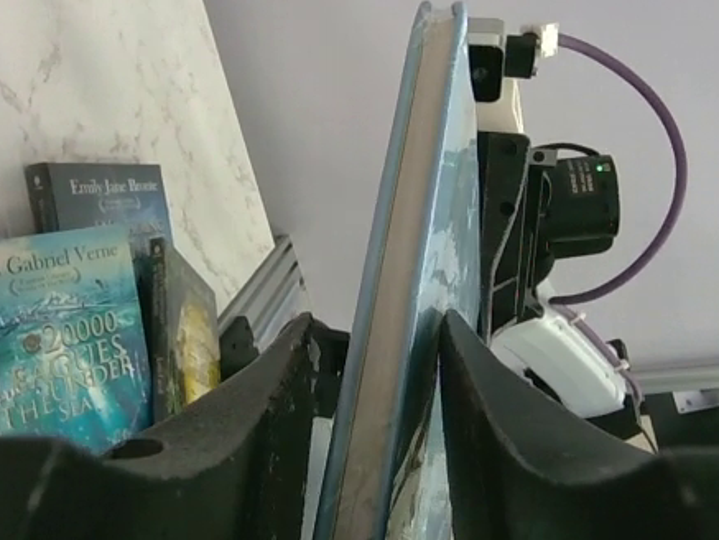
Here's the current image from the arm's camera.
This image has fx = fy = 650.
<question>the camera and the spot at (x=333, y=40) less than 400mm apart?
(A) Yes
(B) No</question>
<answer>B</answer>
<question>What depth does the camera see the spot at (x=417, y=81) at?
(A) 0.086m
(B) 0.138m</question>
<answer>B</answer>
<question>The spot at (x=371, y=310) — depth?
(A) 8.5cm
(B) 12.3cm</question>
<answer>B</answer>
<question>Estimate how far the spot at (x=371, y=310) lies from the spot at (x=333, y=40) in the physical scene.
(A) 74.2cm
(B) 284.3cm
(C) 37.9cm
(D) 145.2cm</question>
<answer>A</answer>
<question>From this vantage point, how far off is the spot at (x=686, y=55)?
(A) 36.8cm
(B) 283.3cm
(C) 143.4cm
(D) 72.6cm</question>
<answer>D</answer>
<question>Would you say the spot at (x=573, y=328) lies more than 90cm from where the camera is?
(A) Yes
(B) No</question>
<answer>B</answer>
